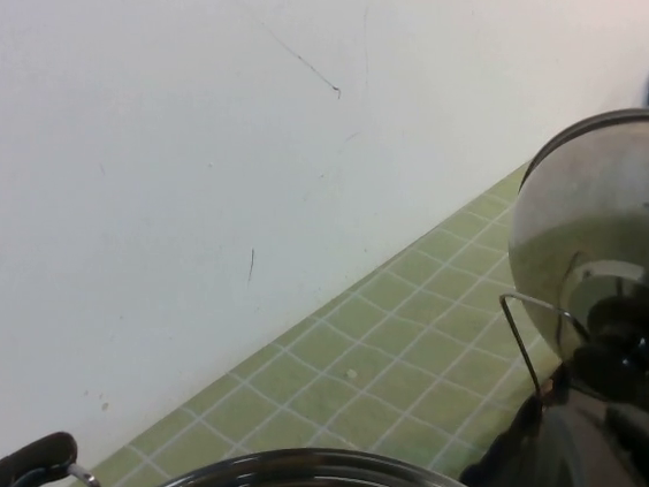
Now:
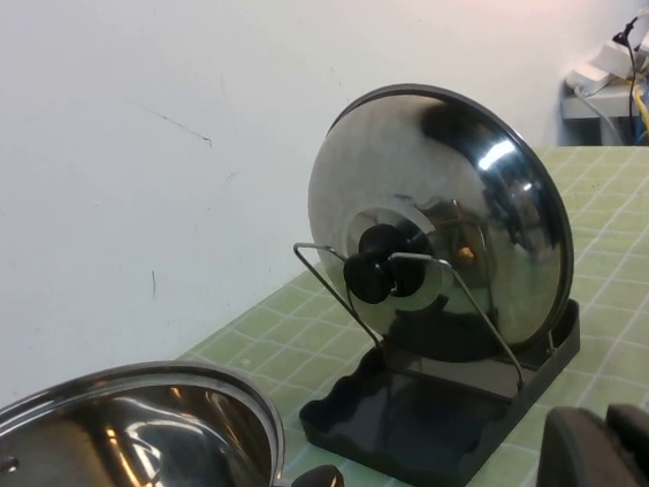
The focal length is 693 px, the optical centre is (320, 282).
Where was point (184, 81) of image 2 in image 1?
[335, 26]
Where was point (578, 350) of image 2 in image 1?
out of view
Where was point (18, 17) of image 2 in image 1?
out of view
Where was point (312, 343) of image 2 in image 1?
[431, 361]
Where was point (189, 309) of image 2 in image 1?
[285, 298]
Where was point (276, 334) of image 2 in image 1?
[381, 339]
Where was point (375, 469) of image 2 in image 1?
out of view
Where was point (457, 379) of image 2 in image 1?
hidden
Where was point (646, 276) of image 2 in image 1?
out of view
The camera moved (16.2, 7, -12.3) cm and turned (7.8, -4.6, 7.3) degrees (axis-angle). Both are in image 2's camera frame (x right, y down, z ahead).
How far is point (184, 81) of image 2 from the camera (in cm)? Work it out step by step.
Same point in image 1: (335, 26)
Lens distortion: small
Corrected for the turn = (335, 26) rotated by (-7.8, 4.6, -7.3) degrees = (363, 125)
Parallax in x = 363 - 184 = 179 px
Pixels from centre = 363 - 320 = 43 px
Depth = (focal length * move right - pixels from centre * move ahead) / parallax = (693 * 16.2 - 43 * (-12.3)) / 179 = (11226.6 - (-528.9)) / 179 = 11755.5 / 179 = 65.7 cm
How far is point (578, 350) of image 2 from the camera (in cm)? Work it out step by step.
Same point in image 1: out of view, so can't triangulate
Depth by eye: about 57.2 cm
